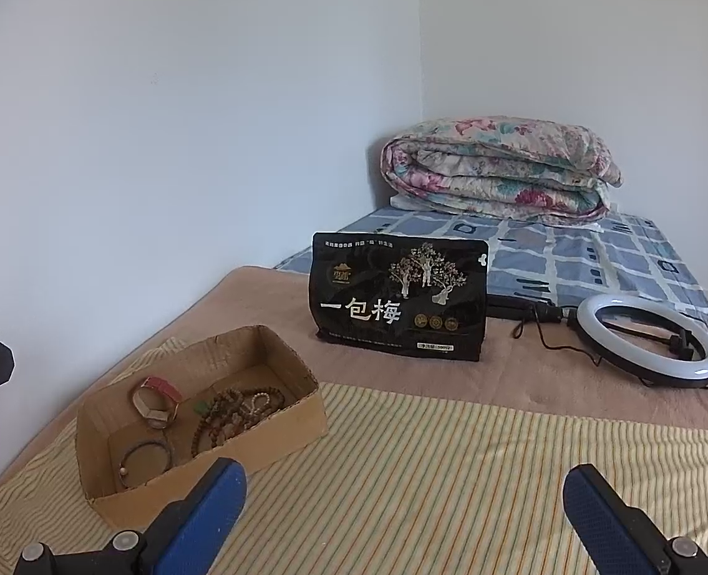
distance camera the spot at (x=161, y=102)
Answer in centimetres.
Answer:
54.9 centimetres.
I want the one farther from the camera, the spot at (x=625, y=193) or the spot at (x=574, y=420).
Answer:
The spot at (x=625, y=193).
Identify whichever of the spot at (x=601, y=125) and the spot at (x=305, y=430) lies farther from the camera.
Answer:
The spot at (x=601, y=125).
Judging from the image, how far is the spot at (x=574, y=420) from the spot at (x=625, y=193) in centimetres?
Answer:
137.6 centimetres.
